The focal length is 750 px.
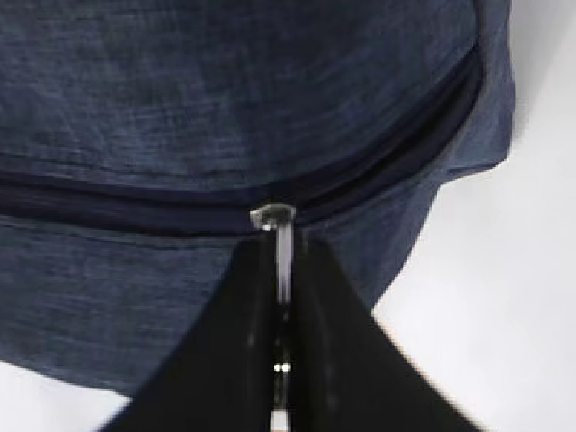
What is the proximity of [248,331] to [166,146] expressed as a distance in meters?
0.078

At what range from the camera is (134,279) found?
7.05 inches

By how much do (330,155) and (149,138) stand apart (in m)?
0.039

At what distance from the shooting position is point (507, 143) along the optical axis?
0.313m

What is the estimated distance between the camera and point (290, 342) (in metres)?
0.107

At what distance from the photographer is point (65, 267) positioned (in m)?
0.186

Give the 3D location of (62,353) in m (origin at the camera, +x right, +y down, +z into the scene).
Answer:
(-0.058, 0.035, 0.200)

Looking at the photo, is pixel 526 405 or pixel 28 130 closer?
pixel 28 130

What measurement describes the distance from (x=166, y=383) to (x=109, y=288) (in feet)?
0.351

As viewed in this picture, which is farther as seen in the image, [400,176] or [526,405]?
[526,405]

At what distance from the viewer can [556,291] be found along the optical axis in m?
0.342

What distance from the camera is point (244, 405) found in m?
0.076

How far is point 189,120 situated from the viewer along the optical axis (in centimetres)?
15.4

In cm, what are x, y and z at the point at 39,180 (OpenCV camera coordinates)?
(-6.0, -0.9, 18.3)

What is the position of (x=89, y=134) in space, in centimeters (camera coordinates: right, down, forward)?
(-4.4, -1.8, 16.7)

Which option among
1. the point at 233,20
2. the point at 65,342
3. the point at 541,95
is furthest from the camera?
the point at 541,95

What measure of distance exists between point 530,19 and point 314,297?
236 mm

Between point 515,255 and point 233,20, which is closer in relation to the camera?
point 233,20

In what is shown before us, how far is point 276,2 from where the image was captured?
145 millimetres

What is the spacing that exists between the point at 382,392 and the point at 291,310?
2.8 centimetres

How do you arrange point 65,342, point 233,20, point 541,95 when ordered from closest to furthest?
point 233,20, point 65,342, point 541,95

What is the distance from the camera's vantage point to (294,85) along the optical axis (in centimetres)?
15.3

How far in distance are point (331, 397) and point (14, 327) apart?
5.84 inches
